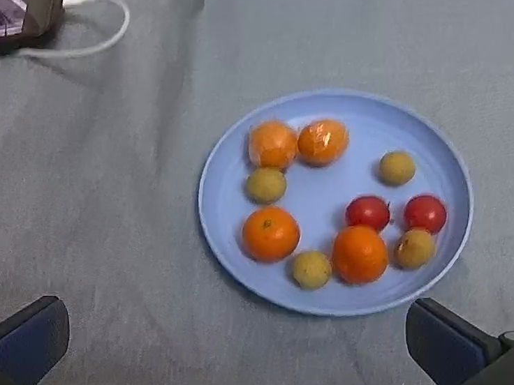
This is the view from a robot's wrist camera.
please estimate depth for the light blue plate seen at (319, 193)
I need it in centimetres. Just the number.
38.9

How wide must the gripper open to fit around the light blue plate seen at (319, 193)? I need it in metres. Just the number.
0.198

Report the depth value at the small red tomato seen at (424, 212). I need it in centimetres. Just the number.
34.5

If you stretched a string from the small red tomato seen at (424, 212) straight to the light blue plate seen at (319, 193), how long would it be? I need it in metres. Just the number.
0.082

